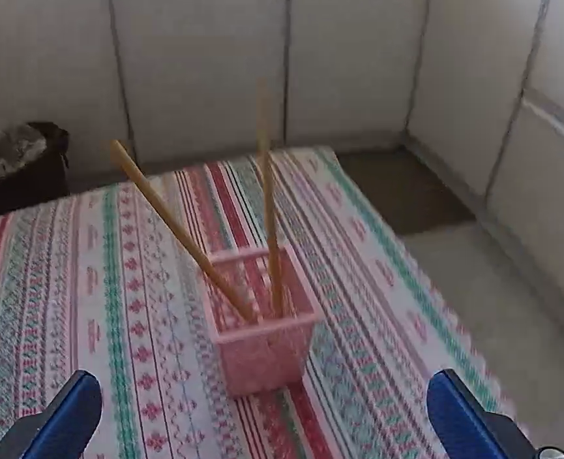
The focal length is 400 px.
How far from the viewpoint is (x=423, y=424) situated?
29.6 cm

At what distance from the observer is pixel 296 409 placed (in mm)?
311

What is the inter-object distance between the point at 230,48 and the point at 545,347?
977 mm

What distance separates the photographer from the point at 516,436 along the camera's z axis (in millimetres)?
72

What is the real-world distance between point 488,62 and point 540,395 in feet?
2.410

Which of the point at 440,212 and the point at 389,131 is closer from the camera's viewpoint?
the point at 440,212

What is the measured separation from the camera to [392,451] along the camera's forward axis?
0.917ft

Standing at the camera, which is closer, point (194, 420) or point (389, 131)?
point (194, 420)

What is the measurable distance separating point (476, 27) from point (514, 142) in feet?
0.966

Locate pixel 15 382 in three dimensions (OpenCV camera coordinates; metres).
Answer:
(-0.251, 0.139, 0.297)

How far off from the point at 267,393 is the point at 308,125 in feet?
2.912

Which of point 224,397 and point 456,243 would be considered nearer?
point 224,397

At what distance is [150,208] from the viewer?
485mm

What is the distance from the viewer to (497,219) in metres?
0.907

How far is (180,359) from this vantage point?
0.339 metres

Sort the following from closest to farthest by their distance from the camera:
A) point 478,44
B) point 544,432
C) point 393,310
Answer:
point 393,310
point 544,432
point 478,44

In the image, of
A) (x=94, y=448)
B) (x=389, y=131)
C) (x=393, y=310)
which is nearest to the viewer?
(x=94, y=448)

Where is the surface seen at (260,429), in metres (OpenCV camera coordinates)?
(-0.017, 0.160, 0.295)

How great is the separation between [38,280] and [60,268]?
1.22 inches

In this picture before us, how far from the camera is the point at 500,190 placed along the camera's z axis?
86.9 cm

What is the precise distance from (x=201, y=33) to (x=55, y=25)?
13.19 inches

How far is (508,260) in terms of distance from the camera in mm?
905

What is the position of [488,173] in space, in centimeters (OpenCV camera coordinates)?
(51.1, -14.7, 89.8)
